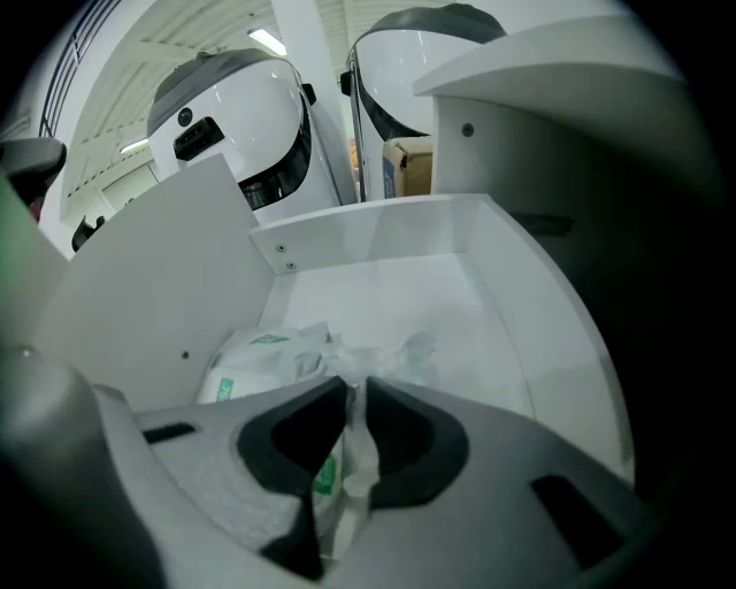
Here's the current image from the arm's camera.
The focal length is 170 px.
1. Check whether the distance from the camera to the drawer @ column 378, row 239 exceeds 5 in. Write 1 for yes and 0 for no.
1
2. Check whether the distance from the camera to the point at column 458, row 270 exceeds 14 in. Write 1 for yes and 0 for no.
0
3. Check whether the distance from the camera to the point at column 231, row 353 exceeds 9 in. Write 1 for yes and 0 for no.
0
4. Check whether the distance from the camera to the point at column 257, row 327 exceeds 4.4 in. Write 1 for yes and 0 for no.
1
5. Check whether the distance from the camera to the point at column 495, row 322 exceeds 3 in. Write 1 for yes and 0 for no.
1
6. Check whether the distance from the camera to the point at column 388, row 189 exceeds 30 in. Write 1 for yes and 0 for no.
0
